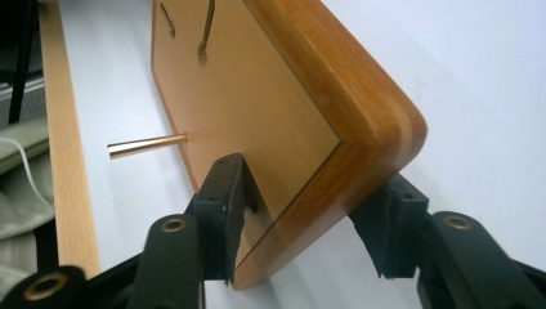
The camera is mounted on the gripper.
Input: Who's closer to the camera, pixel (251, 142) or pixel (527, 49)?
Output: Looks like pixel (251, 142).
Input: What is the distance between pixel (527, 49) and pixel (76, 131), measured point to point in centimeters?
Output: Approximately 35.5 cm.
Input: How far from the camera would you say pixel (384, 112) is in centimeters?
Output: Depth: 5.7 cm.
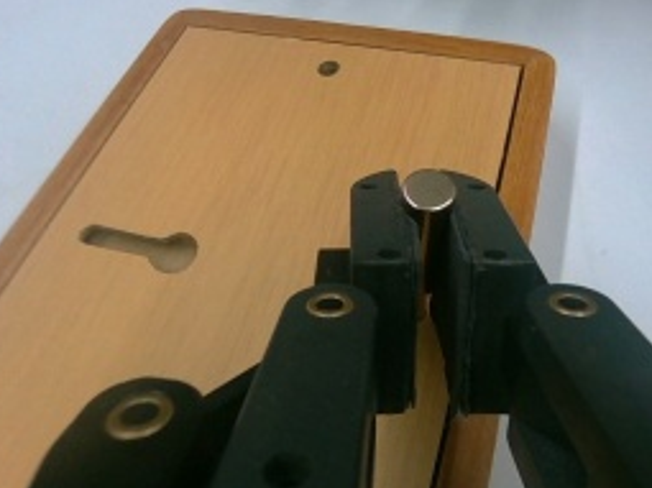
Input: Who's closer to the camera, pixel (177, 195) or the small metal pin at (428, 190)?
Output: Looks like the small metal pin at (428, 190).
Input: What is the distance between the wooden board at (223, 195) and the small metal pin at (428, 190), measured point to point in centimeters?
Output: Approximately 5.8 cm.
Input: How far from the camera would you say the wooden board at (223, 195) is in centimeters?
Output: Depth: 13.4 cm.
